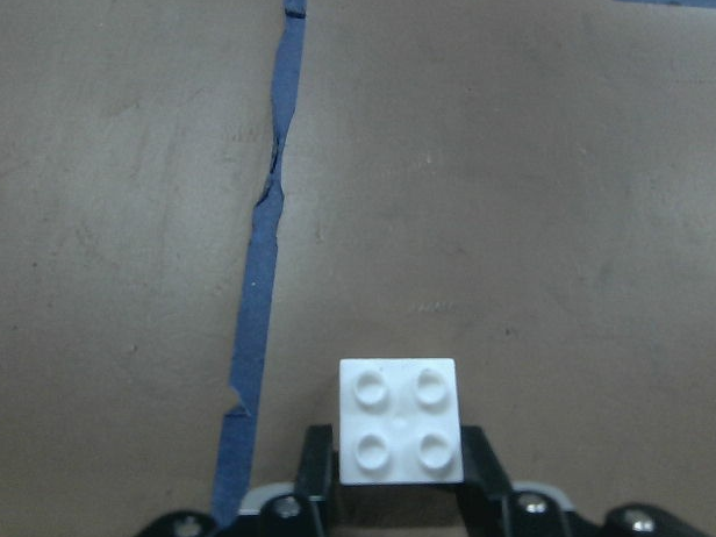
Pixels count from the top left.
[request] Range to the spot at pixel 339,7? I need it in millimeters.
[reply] 219 mm.
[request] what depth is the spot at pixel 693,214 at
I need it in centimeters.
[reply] 18.8 cm.
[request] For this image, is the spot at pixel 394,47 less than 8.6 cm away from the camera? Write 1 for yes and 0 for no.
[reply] 0
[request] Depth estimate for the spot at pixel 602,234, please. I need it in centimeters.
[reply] 18.5 cm.
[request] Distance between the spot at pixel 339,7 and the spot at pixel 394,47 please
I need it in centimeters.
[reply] 3.0 cm.
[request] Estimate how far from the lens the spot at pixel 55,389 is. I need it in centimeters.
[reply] 16.1 cm.
